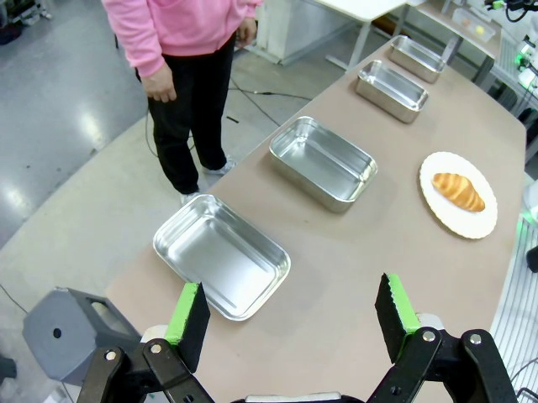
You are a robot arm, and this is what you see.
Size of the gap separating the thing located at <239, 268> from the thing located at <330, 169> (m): 0.119 m
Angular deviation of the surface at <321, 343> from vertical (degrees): 90°
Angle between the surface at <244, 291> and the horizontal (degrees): 1°
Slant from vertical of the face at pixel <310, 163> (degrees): 89°
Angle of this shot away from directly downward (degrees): 31°
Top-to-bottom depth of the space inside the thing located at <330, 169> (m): 0.053 m
